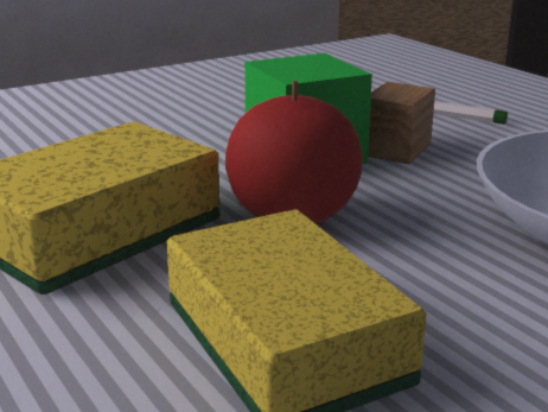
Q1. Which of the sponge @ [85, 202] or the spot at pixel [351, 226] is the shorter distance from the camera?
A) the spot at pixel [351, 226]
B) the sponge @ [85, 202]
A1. B) the sponge @ [85, 202]

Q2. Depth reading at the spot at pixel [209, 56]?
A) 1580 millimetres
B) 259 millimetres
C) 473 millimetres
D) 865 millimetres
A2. D) 865 millimetres

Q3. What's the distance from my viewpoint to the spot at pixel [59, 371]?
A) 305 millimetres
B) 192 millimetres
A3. A) 305 millimetres

